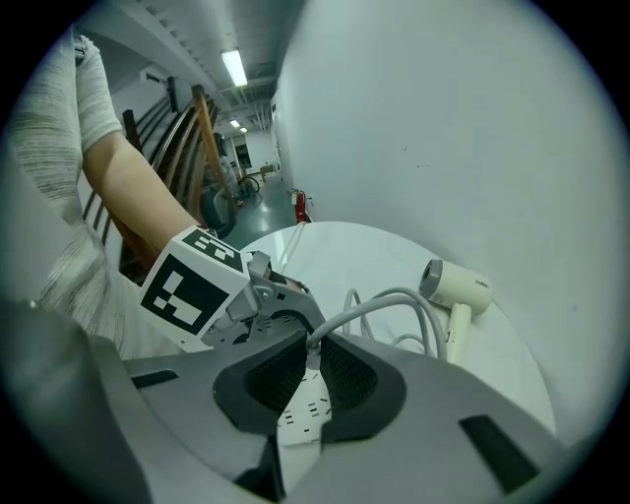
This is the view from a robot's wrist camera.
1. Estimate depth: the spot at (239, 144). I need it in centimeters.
322.1
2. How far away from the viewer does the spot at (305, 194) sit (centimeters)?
190.1
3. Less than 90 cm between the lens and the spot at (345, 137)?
yes
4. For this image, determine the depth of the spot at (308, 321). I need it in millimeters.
156
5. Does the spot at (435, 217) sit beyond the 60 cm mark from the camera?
no
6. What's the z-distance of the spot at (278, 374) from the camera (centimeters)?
7.1
